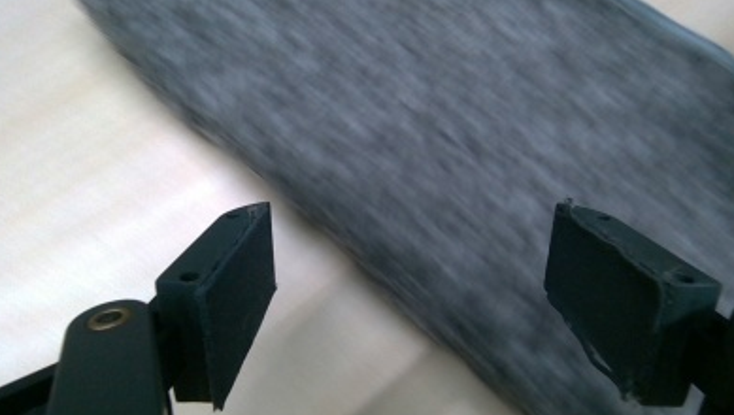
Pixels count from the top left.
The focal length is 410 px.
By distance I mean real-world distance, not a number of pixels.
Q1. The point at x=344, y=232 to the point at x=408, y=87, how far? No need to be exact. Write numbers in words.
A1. six centimetres

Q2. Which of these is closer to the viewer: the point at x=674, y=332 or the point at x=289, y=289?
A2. the point at x=674, y=332

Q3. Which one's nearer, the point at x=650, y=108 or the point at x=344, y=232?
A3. the point at x=344, y=232

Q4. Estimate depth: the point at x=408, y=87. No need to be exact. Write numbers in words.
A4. fifteen centimetres

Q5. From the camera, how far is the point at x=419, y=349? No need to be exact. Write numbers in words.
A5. twelve centimetres

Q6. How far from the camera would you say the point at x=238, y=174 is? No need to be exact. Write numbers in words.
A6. thirteen centimetres

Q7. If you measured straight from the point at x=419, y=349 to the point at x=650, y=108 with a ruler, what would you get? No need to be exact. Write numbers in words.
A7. twelve centimetres

